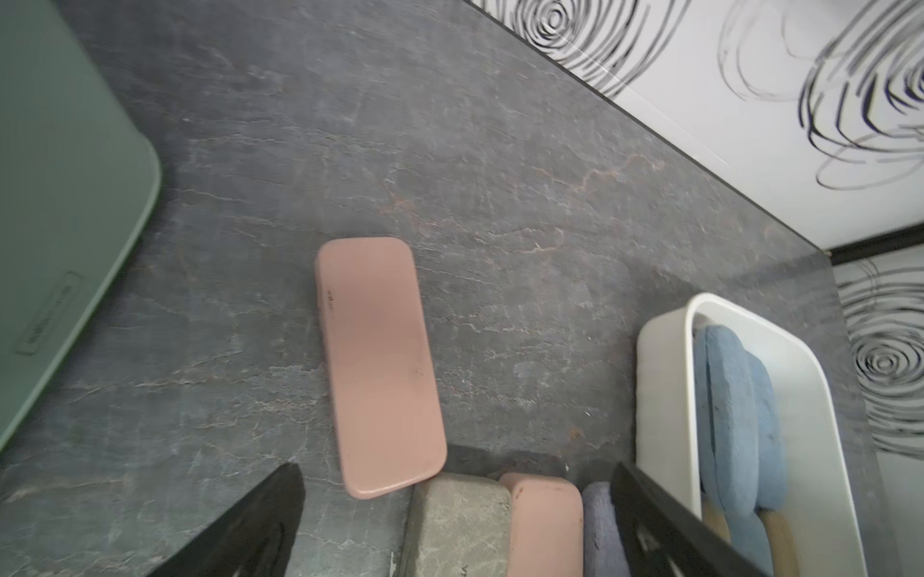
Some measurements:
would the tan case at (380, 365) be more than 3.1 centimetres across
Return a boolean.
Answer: true
